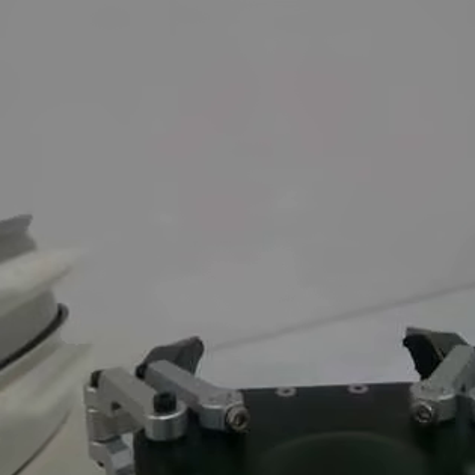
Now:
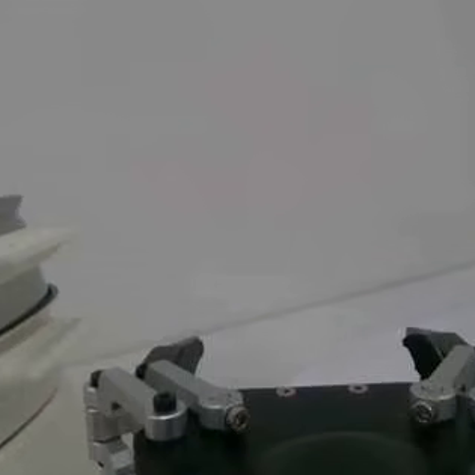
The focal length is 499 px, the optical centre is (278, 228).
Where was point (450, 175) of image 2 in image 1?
[473, 187]
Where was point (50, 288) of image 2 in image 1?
[60, 309]
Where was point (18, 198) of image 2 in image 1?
[28, 218]
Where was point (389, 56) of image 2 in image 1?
[410, 65]
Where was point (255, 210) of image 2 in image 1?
[272, 223]
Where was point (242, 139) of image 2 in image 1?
[258, 151]
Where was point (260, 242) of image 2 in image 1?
[277, 255]
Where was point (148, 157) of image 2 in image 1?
[164, 169]
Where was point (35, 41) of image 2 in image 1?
[51, 54]
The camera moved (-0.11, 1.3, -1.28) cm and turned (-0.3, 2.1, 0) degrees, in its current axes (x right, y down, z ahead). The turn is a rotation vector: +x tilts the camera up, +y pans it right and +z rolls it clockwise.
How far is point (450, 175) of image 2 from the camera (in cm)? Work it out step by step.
In image 1: (473, 187)
Lens distortion: small
With the camera's turn undone = (473, 187) rotated by (0.3, -2.1, 0) degrees = (452, 185)
Disparity in y = 185 - 175 = 10 px
Pixels from centre = 185 - 228 = -43 px
Depth = (focal length * move down - pixels from centre * move ahead) / disparity = (499 * 1.3 - (-43) * (-1.28)) / 10 = (648.7 - 55.04) / 10 = 593.66 / 10 = 59.4 cm
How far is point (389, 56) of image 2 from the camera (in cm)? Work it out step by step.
In image 1: (410, 65)
Lens distortion: small
With the camera's turn undone = (410, 65) rotated by (0.3, -2.1, 0) degrees = (391, 64)
Disparity in y = 64 - 56 = 8 px, too small to triangulate
Depth ~ 56.1 cm
